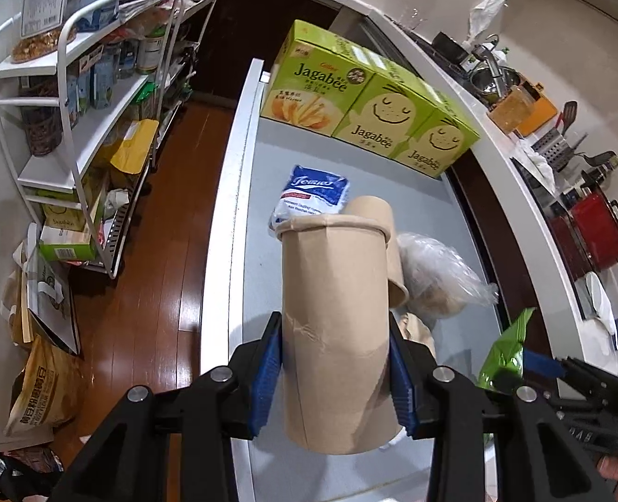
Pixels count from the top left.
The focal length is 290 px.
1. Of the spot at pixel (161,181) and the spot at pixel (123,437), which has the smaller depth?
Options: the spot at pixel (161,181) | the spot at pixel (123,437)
the spot at pixel (123,437)
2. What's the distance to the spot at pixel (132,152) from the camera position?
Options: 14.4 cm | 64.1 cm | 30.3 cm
64.1 cm
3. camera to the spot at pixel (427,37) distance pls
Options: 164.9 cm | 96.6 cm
96.6 cm
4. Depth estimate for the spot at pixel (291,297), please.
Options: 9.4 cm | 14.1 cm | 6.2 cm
9.4 cm
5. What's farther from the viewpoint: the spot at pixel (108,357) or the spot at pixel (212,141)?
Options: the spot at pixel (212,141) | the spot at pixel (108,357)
the spot at pixel (212,141)
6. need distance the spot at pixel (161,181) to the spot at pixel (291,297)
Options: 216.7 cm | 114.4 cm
114.4 cm
